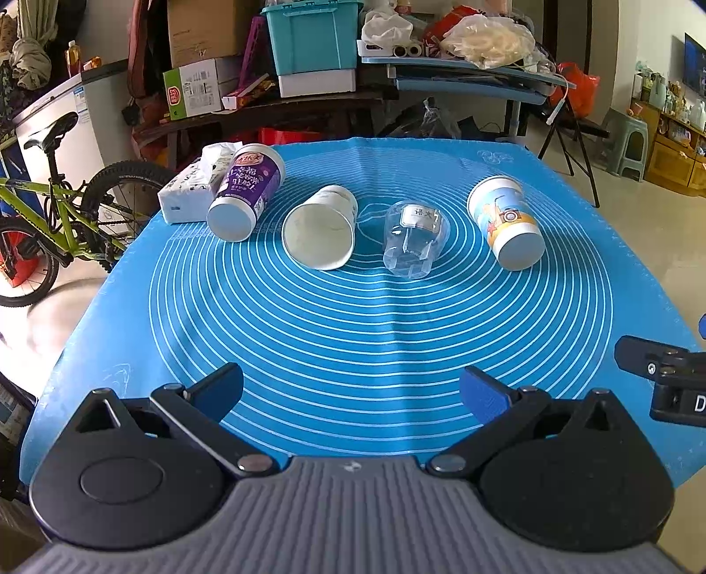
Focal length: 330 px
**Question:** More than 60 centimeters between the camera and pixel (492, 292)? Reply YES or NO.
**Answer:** NO

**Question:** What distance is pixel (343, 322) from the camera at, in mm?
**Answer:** 252 millimeters

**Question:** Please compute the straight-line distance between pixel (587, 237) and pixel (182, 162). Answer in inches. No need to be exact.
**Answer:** 52 inches

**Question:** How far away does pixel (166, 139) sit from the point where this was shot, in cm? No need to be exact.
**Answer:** 105 centimeters

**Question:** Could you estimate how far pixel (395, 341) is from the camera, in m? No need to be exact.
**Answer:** 0.24 meters

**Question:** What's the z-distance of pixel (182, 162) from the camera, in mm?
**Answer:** 1108 millimeters

